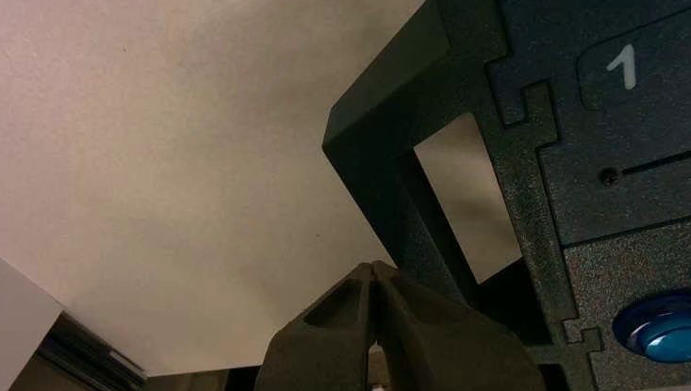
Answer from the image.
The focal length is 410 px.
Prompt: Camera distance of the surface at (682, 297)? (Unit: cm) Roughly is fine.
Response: 12 centimeters

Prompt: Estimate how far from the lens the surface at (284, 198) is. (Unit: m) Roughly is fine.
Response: 0.24 meters

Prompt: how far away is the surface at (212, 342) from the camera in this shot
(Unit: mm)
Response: 366 millimeters

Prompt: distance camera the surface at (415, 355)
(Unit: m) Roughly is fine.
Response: 0.08 meters

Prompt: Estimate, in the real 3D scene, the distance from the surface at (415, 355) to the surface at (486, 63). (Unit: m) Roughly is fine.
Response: 0.06 meters

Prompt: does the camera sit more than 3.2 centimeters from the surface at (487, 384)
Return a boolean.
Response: true

